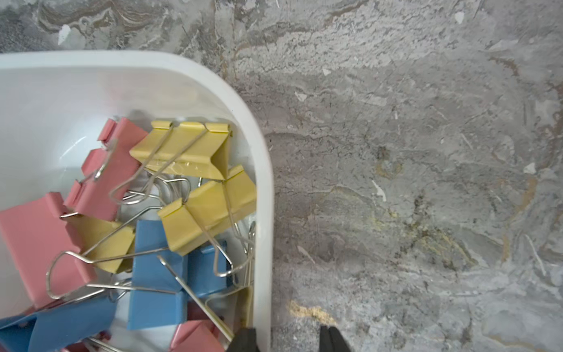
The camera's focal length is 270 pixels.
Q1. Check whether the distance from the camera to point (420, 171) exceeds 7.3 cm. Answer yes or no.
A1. Yes.

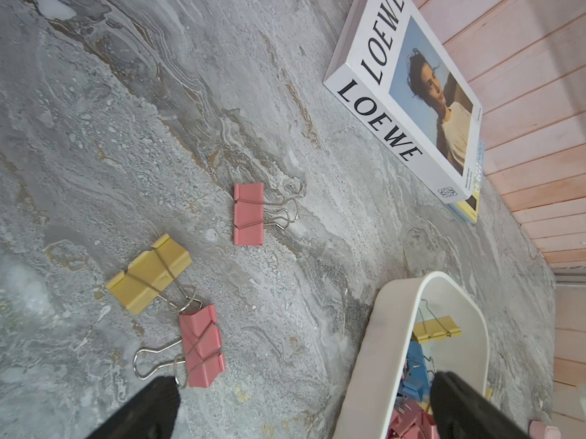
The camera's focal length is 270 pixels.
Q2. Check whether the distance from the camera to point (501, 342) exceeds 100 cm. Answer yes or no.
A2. No.

